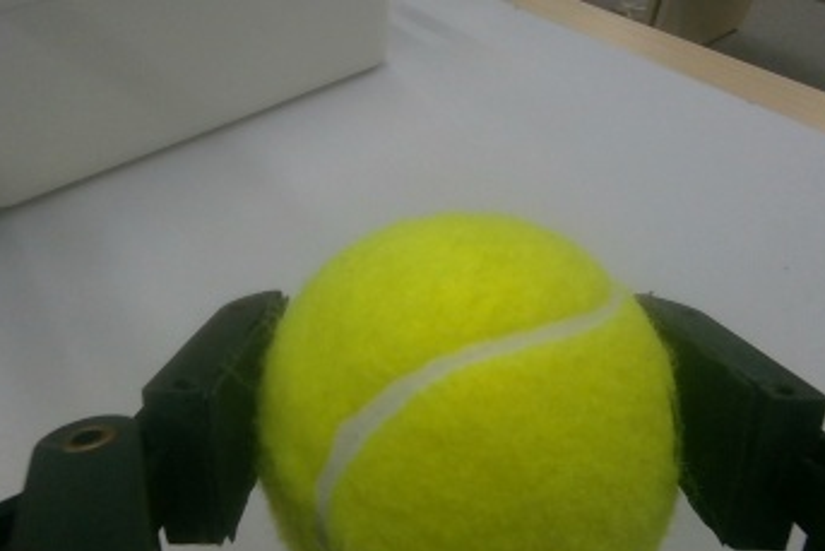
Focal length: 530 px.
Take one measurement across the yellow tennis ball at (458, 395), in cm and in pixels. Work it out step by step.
Actual size ≈ 5.9 cm
Edge pixels: (263, 395), (672, 395)
Apparent size = 672 - 263 = 409 px
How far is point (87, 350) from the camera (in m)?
0.22
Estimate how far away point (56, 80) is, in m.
0.24
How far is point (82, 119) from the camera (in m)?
0.26
